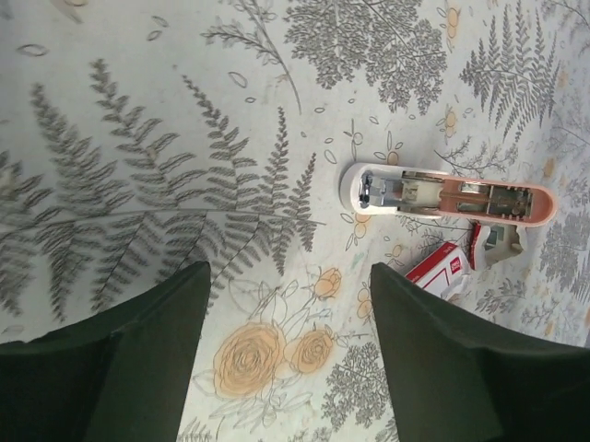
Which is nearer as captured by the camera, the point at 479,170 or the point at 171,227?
the point at 171,227

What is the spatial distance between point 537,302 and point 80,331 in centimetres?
46.0

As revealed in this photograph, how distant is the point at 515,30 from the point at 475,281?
7.67 inches

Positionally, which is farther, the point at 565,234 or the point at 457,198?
the point at 565,234

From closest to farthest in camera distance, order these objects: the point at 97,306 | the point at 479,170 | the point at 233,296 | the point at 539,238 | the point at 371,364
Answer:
the point at 97,306 < the point at 233,296 < the point at 371,364 < the point at 479,170 < the point at 539,238

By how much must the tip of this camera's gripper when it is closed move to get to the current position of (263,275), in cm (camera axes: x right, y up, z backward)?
(-1.2, -0.5, -2.1)

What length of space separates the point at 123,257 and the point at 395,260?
0.160 m

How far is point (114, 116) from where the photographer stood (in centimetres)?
12.0

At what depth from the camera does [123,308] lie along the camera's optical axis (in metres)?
0.096

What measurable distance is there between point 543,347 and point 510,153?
0.274m

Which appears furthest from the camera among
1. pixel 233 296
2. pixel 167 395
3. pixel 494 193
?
pixel 494 193

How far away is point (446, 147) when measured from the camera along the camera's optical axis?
0.238 m

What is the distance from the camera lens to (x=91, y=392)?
2.58 inches

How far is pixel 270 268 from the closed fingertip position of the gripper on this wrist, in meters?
0.024

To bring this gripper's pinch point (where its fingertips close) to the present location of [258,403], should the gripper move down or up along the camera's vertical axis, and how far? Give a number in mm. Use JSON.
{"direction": "down", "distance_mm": 74}

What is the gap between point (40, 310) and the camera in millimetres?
119

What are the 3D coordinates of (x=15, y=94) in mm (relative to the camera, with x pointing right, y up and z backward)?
(-83, 39, -104)

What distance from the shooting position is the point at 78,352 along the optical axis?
0.204 ft

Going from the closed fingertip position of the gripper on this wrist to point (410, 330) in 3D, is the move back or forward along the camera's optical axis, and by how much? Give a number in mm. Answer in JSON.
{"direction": "back", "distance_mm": 49}

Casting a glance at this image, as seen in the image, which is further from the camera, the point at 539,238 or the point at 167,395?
the point at 539,238

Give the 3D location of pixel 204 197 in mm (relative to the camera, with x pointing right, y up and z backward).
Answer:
(-38, 11, -145)

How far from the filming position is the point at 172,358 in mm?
108

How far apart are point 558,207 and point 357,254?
304 mm

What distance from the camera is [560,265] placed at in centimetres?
42.5

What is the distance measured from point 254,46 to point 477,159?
7.63 inches

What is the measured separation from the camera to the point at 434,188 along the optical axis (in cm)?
20.4

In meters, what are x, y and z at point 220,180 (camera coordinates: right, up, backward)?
(-0.031, 0.019, -0.148)
